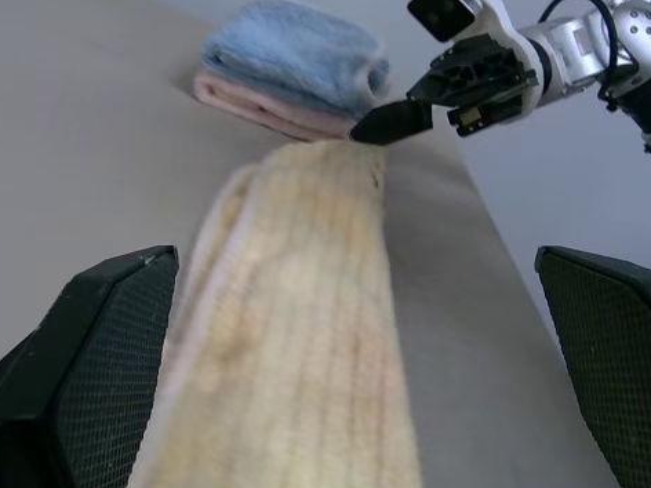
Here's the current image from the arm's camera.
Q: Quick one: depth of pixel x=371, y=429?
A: 22.5 centimeters.
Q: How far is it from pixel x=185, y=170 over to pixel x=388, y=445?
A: 21.4 centimeters.
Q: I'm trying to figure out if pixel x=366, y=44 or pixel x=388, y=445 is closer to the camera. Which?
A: Pixel x=388, y=445.
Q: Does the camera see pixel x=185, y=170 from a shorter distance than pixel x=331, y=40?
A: Yes.
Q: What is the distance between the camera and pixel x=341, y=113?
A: 44.0 centimeters.
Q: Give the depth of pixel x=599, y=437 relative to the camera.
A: 8.6 centimeters.
